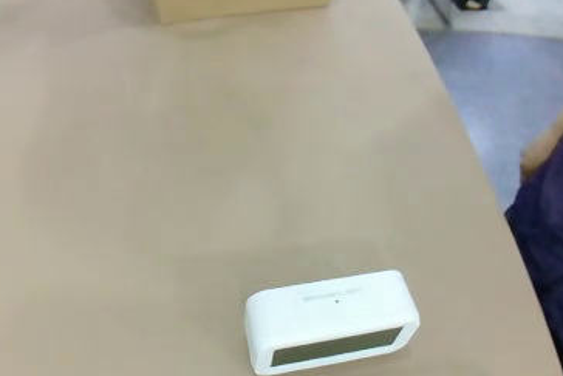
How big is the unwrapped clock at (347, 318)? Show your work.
Physical size ≈ 13.6 cm
Edges: (245, 337), (414, 306)
Apparent size = sqrt((414 - 245)^2 + (337 - 306)^2) = 172 px
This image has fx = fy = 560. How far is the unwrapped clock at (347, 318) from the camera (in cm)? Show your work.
Depth = focal length * physical size / apparent size = 560 * 13.6 / 172 = 44.3 cm
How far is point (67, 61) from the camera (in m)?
0.665
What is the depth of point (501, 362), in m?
0.485
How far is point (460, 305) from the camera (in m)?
0.515
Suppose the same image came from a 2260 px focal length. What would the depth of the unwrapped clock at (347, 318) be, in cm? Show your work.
Depth = focal length * physical size / apparent size = 2260 * 13.6 / 172 = 178.7 cm
